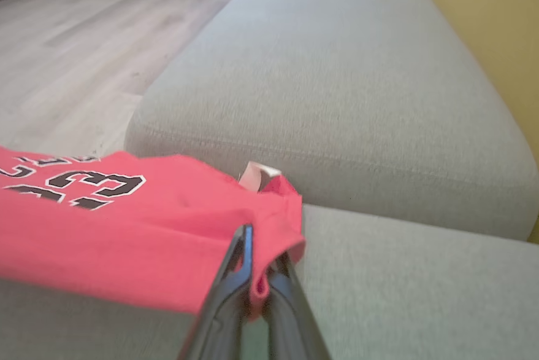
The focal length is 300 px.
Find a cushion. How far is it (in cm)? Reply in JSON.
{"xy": [327, 85], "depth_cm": 40.4}
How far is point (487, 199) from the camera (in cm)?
34.0
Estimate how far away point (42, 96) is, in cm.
106.6
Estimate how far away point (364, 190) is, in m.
0.35
